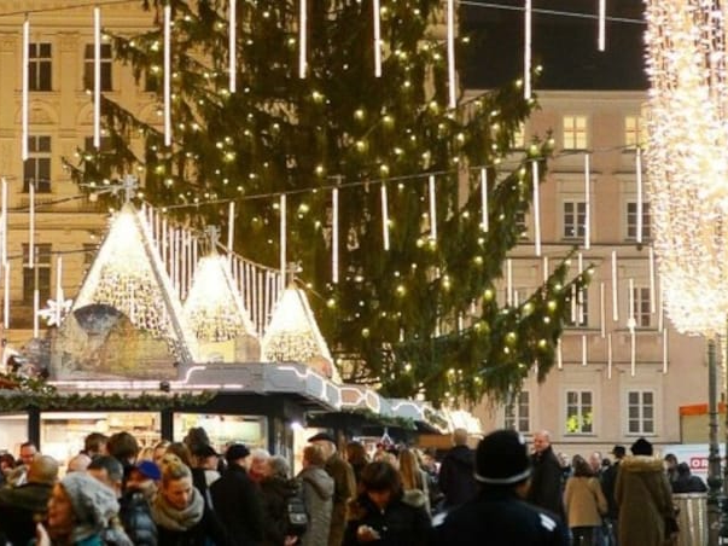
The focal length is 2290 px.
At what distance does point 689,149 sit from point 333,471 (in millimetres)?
6777

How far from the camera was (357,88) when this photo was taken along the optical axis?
47756mm

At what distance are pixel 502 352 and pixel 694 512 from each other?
16342 millimetres

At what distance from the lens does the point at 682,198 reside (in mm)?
31506

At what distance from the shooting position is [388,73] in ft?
157

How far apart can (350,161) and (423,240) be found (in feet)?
7.39

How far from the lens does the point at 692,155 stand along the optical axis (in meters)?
24.9

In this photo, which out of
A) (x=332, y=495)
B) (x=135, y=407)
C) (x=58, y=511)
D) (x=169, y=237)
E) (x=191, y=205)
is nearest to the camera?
(x=58, y=511)

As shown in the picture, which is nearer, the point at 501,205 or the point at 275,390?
the point at 275,390

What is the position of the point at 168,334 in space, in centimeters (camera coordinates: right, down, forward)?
(-244, 76, 2859)

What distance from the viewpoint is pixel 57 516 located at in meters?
11.1

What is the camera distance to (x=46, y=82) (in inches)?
2860

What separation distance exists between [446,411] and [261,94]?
7938mm

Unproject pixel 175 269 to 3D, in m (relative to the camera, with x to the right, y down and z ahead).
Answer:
(-2.99, -0.05, 36.30)

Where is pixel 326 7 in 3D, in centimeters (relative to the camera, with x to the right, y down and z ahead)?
(-80, -565, 4884)

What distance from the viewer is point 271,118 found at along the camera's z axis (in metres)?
47.7

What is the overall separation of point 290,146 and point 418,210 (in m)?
3.00

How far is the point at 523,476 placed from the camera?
9.34 meters

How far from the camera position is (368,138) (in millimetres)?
46634

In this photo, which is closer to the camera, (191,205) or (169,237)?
(169,237)

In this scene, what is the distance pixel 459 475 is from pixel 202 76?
2680cm

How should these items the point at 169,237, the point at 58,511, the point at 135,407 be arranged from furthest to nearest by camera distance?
the point at 169,237 → the point at 135,407 → the point at 58,511

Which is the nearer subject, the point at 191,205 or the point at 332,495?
the point at 332,495
